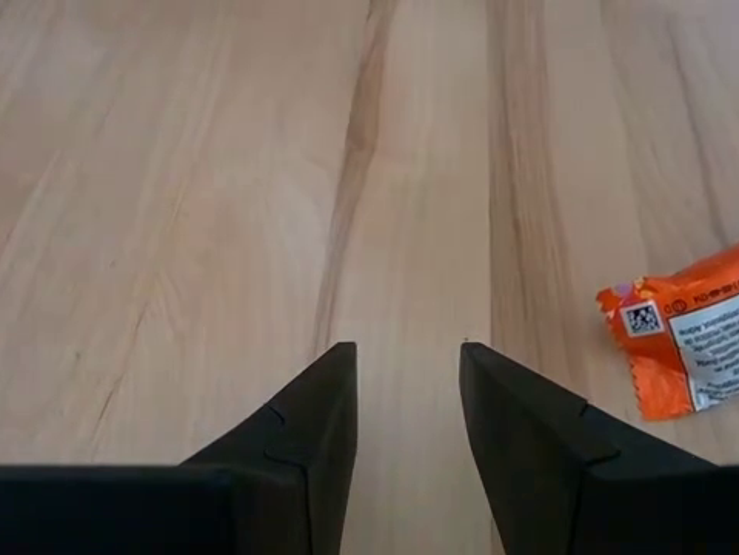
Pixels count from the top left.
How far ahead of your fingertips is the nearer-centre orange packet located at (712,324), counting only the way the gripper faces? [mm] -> 18 mm ahead.
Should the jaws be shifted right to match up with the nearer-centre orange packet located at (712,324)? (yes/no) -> yes
